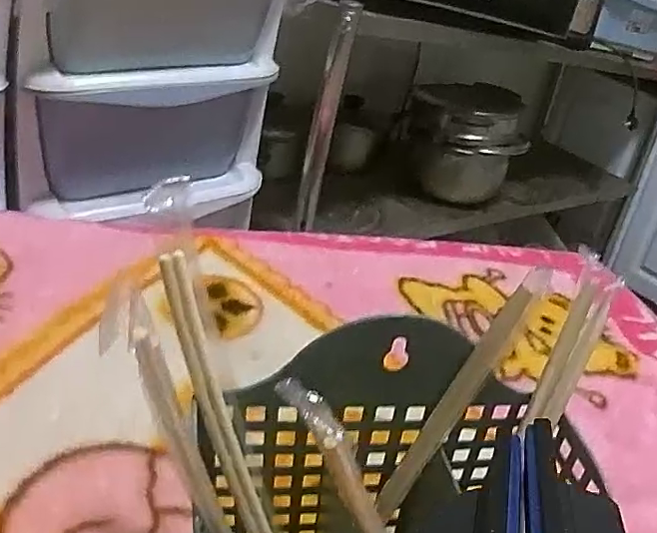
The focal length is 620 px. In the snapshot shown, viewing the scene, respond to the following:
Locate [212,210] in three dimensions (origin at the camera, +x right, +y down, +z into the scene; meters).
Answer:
(-0.159, -0.075, 0.821)

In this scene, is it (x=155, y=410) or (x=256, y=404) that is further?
(x=256, y=404)

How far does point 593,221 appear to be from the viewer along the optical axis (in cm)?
172.8

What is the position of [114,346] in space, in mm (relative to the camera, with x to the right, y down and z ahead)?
(-170, 58, 459)

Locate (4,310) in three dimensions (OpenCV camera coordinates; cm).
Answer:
(-28.0, 3.1, 47.0)

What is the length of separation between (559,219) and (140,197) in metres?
1.33

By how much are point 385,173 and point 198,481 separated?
1.08 metres

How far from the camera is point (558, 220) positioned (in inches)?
67.75

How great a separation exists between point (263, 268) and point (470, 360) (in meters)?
0.35

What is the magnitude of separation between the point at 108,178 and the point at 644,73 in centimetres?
123.6

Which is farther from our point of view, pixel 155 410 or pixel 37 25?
pixel 37 25

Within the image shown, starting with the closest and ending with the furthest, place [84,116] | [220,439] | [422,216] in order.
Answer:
[220,439]
[84,116]
[422,216]

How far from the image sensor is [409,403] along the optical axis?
0.906 feet

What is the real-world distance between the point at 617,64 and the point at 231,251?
3.417 feet

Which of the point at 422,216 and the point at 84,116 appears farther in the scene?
the point at 422,216

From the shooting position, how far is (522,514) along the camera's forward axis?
0.285ft

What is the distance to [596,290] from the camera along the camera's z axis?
269 mm

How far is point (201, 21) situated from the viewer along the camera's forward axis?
69.1 cm

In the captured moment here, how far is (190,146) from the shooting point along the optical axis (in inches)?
31.52

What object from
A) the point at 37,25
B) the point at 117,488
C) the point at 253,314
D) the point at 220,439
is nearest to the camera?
the point at 220,439

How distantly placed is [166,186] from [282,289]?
0.32 metres

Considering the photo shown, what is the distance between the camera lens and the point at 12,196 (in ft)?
2.32

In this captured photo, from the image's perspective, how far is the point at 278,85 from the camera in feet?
3.95
